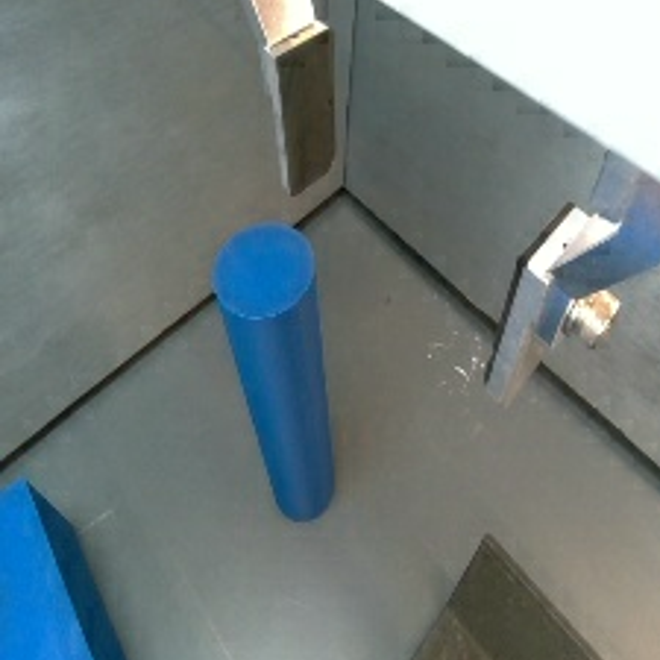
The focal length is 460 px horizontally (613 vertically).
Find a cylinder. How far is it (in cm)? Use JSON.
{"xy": [274, 371], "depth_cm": 19.2}
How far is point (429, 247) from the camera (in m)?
0.385
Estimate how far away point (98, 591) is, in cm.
26.6
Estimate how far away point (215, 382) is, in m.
0.338
